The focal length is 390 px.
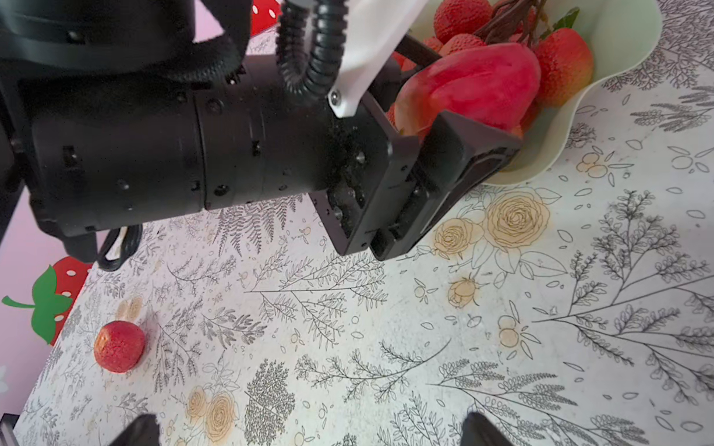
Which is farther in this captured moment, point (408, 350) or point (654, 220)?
point (408, 350)

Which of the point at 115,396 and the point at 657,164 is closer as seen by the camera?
the point at 657,164

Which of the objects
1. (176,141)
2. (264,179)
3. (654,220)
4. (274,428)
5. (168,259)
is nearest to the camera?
(176,141)

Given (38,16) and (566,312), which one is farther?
(566,312)

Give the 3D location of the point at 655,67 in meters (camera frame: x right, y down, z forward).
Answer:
(0.180, -0.090, 0.262)

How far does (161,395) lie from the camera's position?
15.95 inches

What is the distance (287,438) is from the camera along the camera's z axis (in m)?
0.296

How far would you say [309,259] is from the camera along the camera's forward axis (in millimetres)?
364

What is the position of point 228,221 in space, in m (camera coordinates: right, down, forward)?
(-0.162, -0.002, 0.471)

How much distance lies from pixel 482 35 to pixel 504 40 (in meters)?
0.013

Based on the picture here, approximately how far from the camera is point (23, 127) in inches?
3.47

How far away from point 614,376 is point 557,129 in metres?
0.118

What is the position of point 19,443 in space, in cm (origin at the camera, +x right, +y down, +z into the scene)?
(-52.8, 32.3, 55.7)

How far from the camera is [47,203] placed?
99mm

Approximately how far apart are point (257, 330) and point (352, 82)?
293 millimetres

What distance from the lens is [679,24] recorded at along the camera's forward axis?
0.265 m

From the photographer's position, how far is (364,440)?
0.262 meters

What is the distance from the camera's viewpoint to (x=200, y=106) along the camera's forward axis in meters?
0.110

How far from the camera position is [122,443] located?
0.250 feet

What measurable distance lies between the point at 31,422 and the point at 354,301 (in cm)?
61.3

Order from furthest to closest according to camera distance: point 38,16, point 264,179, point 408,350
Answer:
point 408,350 → point 264,179 → point 38,16

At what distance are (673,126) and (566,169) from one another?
5.4 centimetres

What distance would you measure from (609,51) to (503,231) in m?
0.111
